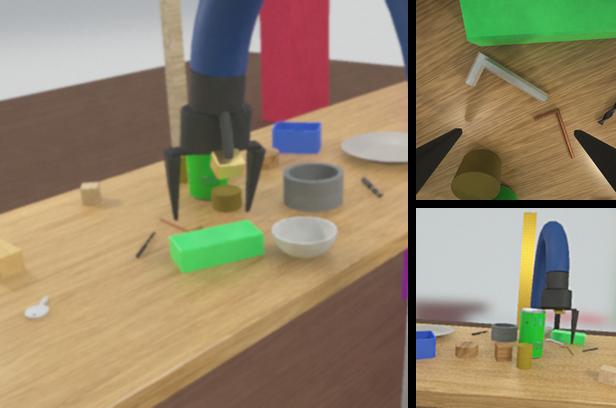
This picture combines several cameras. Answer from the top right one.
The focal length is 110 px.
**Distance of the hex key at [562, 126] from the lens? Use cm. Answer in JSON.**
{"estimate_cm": 11.6}

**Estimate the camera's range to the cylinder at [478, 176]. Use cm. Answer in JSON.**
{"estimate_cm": 10.3}

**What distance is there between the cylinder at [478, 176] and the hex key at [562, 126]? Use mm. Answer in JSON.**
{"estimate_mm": 94}

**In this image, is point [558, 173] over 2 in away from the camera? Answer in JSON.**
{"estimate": true}

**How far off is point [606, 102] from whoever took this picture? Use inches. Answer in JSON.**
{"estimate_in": 4.4}

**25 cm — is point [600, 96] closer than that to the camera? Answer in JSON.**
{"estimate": true}

